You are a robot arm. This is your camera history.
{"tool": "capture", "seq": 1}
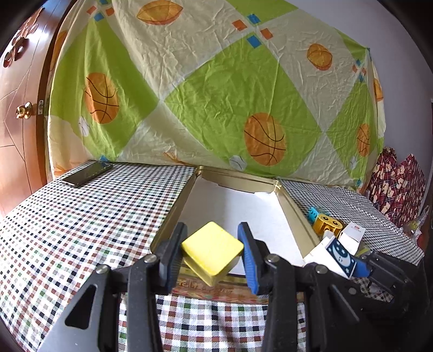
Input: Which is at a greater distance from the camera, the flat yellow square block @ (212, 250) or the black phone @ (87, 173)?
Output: black phone
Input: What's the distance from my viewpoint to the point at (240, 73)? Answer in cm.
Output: 38.1
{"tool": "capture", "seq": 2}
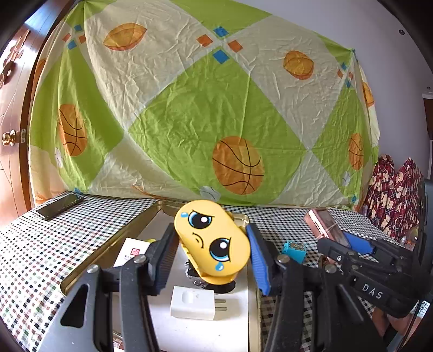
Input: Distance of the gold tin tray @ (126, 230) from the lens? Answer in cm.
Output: 22.2
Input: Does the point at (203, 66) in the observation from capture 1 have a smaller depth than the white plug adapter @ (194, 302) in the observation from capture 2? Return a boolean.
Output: False
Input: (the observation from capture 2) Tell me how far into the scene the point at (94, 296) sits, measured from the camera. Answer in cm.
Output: 4.3
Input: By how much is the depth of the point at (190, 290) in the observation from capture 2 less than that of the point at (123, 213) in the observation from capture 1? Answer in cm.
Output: 8.6
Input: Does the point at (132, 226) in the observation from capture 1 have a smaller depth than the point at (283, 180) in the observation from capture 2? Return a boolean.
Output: True
